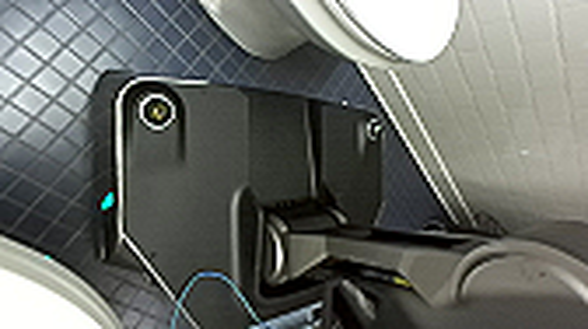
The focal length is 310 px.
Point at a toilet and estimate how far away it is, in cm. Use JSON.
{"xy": [383, 33], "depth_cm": 52.4}
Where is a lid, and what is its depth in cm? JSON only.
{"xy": [407, 26], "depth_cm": 56.2}
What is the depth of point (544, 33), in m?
0.72
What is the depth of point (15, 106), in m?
0.61
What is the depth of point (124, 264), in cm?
54.0
